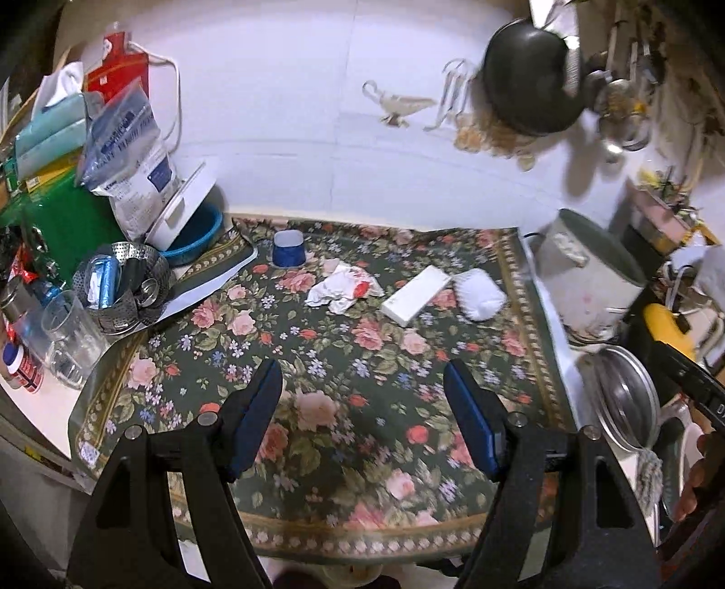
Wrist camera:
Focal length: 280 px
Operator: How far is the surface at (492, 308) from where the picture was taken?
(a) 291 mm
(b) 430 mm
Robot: (b)
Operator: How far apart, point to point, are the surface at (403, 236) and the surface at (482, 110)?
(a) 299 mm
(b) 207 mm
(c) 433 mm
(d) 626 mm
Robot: (a)
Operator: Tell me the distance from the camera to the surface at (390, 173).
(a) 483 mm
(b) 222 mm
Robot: (a)
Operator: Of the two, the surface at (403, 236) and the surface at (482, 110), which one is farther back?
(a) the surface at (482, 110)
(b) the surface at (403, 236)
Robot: (b)
